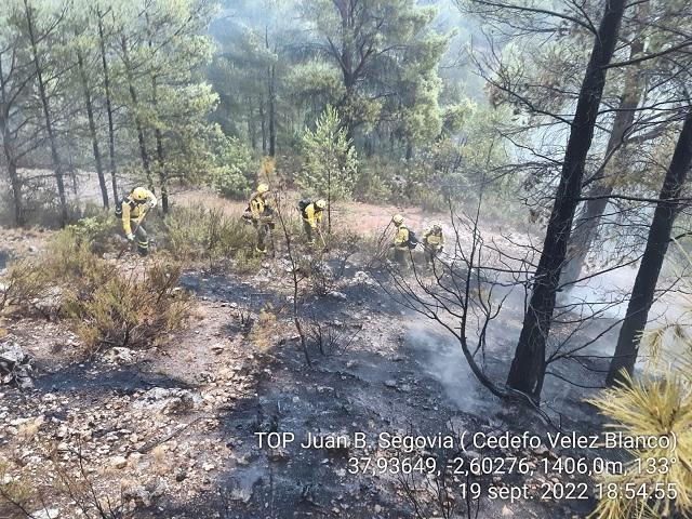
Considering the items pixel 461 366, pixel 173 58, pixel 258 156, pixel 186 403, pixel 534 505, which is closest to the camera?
pixel 534 505

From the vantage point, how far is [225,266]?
917 cm

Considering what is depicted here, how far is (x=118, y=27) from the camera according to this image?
10.1 meters

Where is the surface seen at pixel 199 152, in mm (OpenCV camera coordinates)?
(-3786, -2752, 11328)

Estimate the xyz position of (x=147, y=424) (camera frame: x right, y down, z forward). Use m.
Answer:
(-2.02, 1.68, 4.46)

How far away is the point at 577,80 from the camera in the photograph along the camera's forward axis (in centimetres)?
517

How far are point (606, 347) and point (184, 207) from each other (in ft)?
37.2

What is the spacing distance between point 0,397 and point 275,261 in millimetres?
5784

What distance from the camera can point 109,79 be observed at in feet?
33.7

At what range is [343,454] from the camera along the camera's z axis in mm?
4320

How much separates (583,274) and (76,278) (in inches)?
496

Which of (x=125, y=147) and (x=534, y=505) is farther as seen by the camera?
(x=125, y=147)

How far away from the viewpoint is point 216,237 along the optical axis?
396 inches

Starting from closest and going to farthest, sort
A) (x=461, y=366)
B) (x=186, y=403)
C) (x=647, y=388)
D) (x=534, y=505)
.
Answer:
1. (x=647, y=388)
2. (x=534, y=505)
3. (x=186, y=403)
4. (x=461, y=366)

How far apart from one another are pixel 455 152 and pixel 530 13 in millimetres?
13720

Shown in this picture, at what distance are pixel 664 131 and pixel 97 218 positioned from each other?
38.1ft

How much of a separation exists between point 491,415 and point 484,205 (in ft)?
45.3

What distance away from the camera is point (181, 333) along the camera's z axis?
6.29m

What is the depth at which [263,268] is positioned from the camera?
935 centimetres

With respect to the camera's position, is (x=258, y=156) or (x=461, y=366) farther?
(x=258, y=156)

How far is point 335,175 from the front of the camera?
35.9 feet

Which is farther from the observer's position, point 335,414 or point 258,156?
point 258,156

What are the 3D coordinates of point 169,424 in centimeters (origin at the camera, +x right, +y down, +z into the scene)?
(-181, 169, 449)
